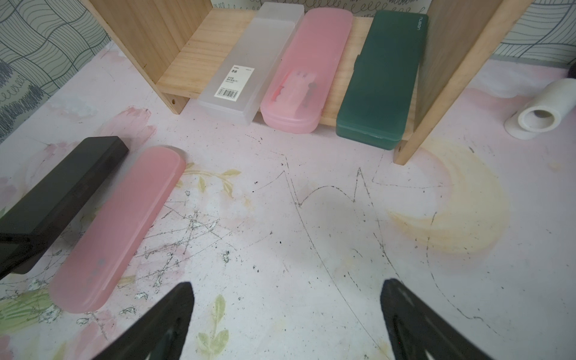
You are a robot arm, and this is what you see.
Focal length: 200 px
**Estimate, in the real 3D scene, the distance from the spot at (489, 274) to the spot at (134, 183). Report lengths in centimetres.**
about 46.2 cm

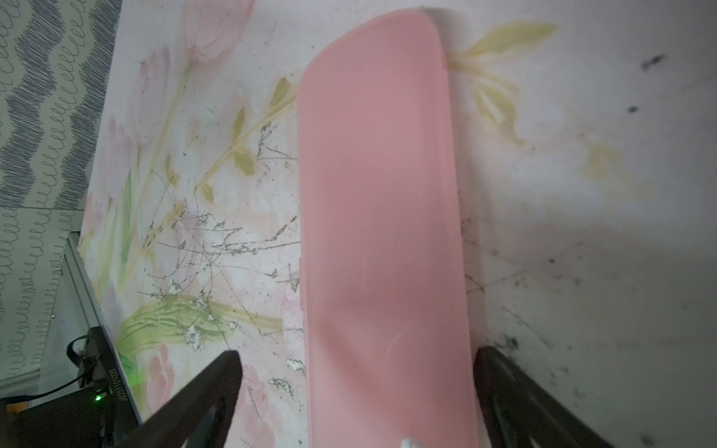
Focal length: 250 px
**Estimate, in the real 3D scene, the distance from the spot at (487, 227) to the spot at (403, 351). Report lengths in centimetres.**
about 5.6 cm

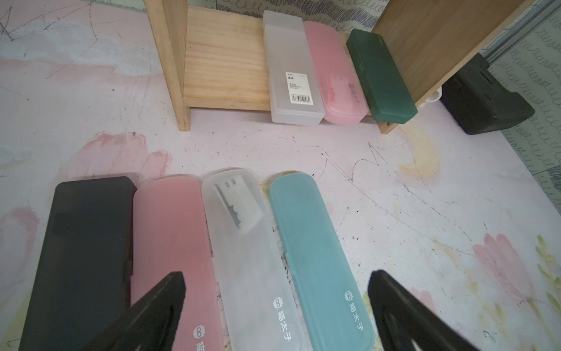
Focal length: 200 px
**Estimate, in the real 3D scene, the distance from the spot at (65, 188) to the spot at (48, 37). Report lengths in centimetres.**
about 28.6 cm

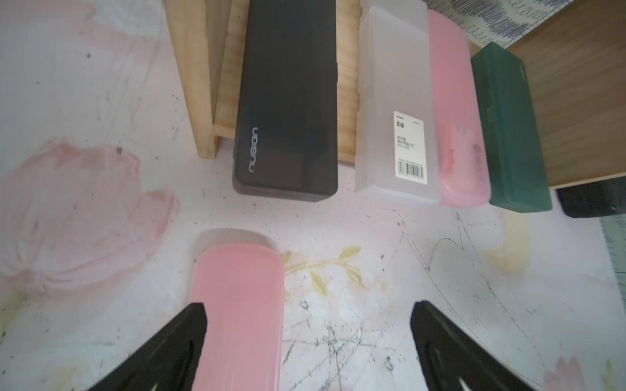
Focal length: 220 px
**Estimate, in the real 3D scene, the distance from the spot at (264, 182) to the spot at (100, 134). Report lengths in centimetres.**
about 16.1 cm

